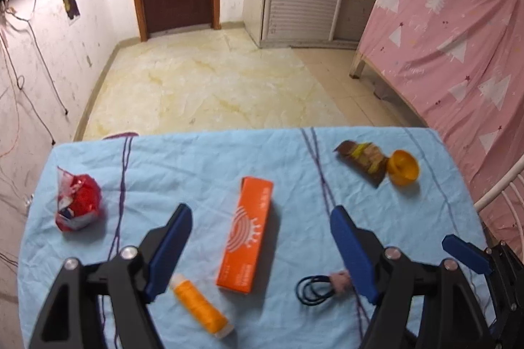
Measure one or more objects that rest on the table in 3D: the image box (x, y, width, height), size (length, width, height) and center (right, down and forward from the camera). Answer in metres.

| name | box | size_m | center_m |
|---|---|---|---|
| brown snack packet | [335, 141, 53, 46] | [0.062, 0.036, 0.015] | [0.113, -0.015, 0.227] |

